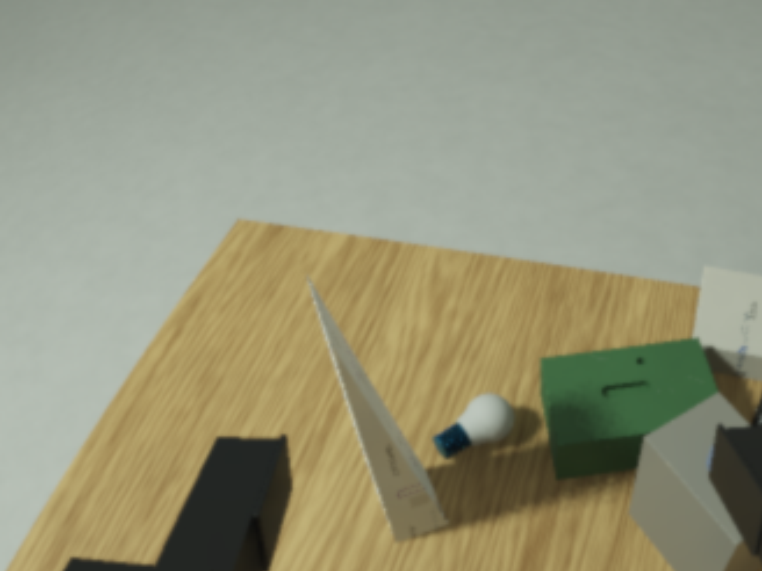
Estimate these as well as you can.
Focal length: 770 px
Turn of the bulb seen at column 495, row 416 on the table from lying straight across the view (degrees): 30
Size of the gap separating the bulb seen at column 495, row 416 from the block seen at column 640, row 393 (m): 0.019
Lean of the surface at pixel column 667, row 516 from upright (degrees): 0
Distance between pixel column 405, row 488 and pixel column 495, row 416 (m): 0.081
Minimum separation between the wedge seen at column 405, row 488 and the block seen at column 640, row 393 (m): 0.067
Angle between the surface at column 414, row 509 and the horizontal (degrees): 90
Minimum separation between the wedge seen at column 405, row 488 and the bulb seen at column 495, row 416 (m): 0.012
